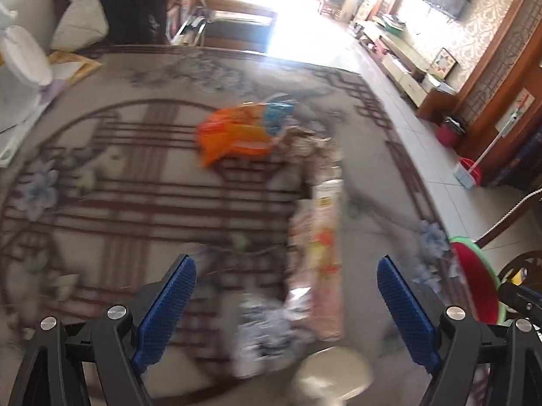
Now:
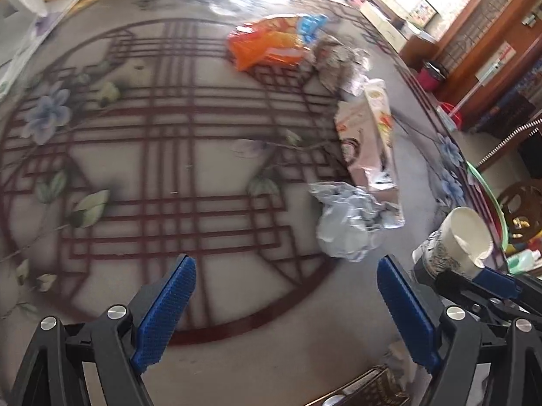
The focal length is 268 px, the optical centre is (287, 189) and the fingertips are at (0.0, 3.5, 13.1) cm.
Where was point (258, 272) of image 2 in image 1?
[184, 366]
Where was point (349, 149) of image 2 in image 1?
[291, 258]
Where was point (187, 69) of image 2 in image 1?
[157, 162]
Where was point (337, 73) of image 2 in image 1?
[300, 168]
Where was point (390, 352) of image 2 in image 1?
out of view
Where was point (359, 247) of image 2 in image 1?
[251, 372]
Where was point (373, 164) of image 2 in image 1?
[307, 280]
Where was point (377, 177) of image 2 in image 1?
[296, 304]
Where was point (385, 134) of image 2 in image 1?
[320, 251]
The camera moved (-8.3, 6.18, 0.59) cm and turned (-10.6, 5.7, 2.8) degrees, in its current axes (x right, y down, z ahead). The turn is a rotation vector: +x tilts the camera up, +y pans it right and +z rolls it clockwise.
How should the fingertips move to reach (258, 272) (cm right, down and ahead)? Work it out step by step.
Match in image 1: (184, 366)
Lens distortion: too large to triangulate
Estimated depth ≈ 20.0 cm
Right of the camera ≈ -2.2 cm
Down from the camera ≈ 6.5 cm
From the fingertips = (right, down, depth) − fingertips = (-2.2, 6.5, 20.0) − (0.0, 3.5, 13.1) = (-2.2, 3.0, 6.9) cm
Between the fingers? no
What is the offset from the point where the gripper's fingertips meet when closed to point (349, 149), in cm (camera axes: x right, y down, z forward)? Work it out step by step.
Match in image 1: (291, 258)
Lens distortion: small
Corrected for the turn = (291, 258) rotated by (10.6, -5.7, -2.8) degrees = (267, 207)
Disparity in x = 267 − 349 = -82 px
Pixels from centre = 267 − 287 = -20 px
Depth = (focal length × move right − pixels from centre × move ahead) ÷ disparity = (268 × (-8.3) − (-20) × 0.59) ÷ (-82) = (-2224.4 − (-11.8)) ÷ (-82) = -2212.6 ÷ (-82) = 27.0 cm
Right of the camera ≈ 6.4 cm
Down from the camera ≈ -4.1 cm
From the fingertips = (right, down, depth) − fingertips = (6.4, -4.1, 27.0) − (0.0, 3.5, 13.1) = (6.4, -7.6, 13.9) cm
Between the fingers? no
